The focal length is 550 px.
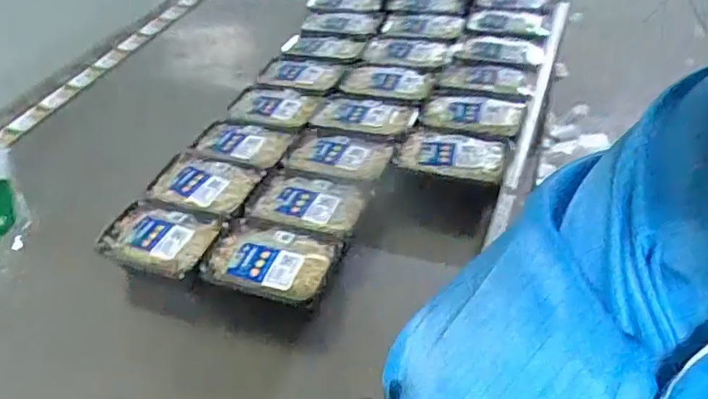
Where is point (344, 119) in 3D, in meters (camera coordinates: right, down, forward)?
(-0.018, -0.146, 1.010)

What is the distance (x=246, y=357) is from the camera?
921 mm

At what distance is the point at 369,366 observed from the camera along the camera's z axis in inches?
37.53

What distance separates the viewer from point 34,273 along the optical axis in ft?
2.900

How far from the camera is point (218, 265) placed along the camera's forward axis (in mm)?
791

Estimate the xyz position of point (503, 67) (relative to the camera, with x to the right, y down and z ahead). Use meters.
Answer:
(0.302, -0.266, 1.112)

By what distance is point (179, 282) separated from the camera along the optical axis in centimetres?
80.2

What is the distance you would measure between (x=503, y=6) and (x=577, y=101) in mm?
1294

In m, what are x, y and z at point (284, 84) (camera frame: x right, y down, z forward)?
(-0.142, -0.235, 1.124)

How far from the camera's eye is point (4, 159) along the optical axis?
1.027m

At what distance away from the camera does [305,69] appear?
3.776 feet

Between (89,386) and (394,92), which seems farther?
(394,92)

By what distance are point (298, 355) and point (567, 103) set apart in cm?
179.6

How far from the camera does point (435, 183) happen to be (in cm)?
86.7

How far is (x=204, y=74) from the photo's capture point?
4.757ft

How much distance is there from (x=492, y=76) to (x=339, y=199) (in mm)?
460

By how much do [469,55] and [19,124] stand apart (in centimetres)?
99.8

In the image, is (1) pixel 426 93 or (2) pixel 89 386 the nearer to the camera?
(2) pixel 89 386

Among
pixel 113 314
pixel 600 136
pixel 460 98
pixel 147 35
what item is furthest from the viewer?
pixel 600 136

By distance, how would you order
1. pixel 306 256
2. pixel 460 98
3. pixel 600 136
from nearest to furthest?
1. pixel 306 256
2. pixel 460 98
3. pixel 600 136

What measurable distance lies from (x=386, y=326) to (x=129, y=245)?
426 millimetres

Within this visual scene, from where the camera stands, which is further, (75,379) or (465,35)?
(465,35)

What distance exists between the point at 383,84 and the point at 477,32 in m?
0.262
